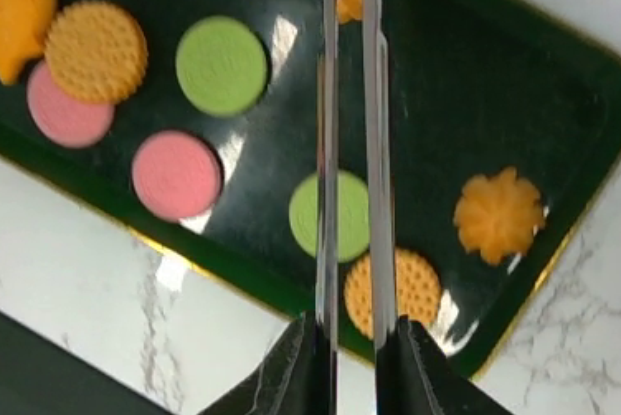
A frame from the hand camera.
Were the tan dotted cookie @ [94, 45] exchanged with an item placed at the very middle of the picture, in which direction, right or left, would the tan dotted cookie be carried?
Options: left | right
right

Would the tan dotted cookie survive a crop that discards the right half of the image?
Options: no | yes
yes

